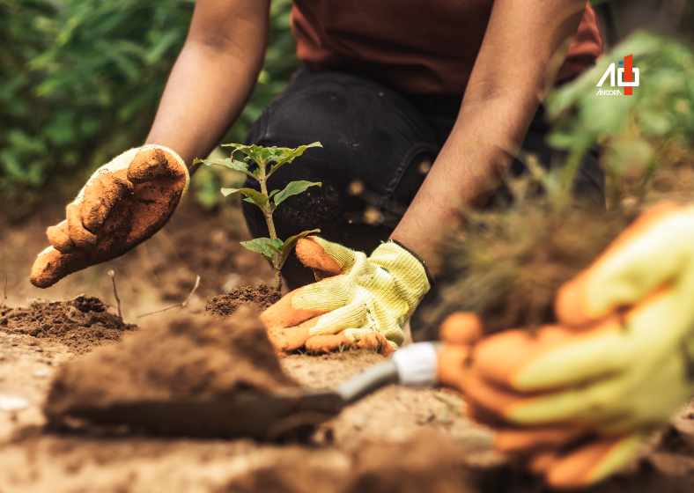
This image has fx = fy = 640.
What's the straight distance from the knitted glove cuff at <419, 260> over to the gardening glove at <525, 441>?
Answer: 25.4 cm
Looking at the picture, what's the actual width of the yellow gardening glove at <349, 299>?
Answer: 10.2 cm
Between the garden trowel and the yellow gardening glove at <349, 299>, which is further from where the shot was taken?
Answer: the yellow gardening glove
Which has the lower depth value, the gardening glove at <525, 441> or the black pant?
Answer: the gardening glove
